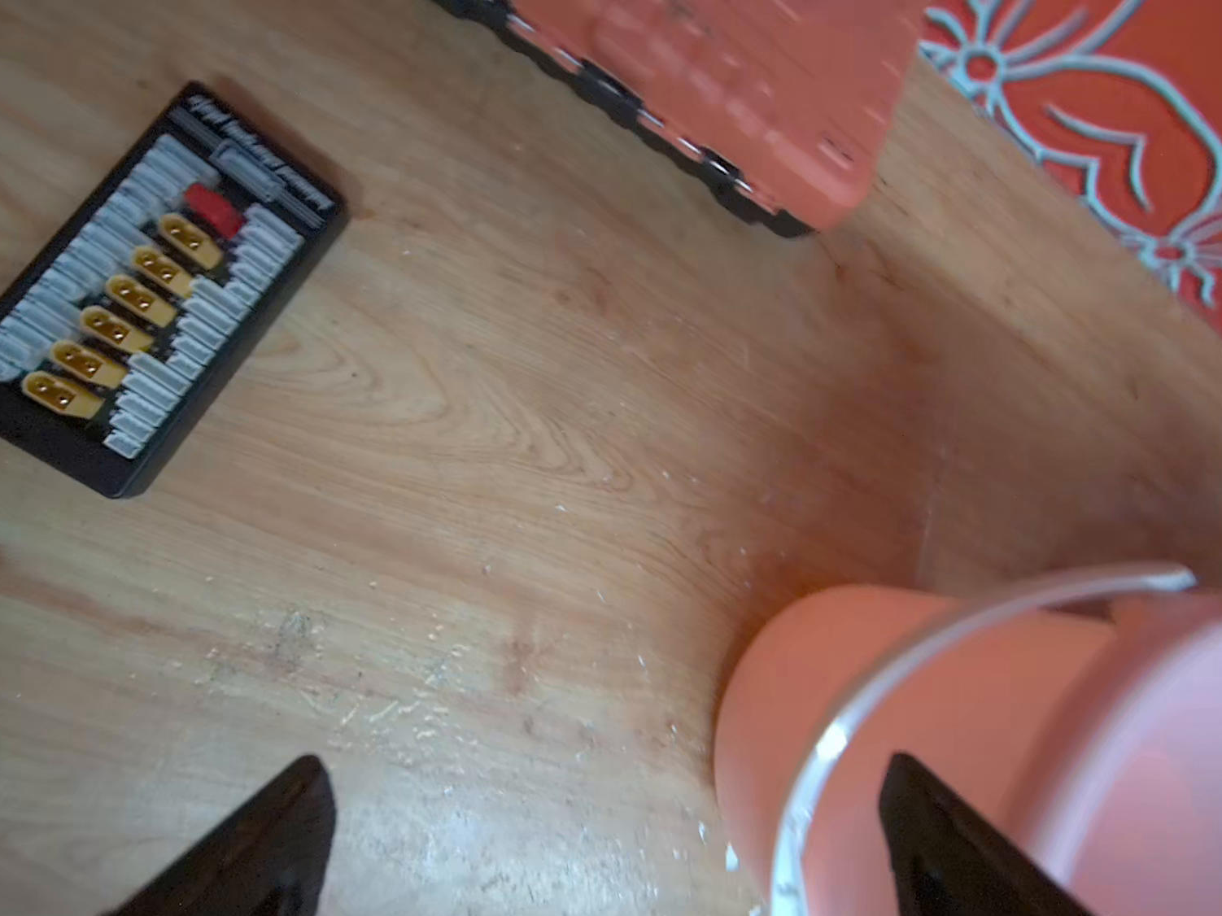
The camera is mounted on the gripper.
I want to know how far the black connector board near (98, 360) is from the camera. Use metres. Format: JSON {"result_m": 0.205}
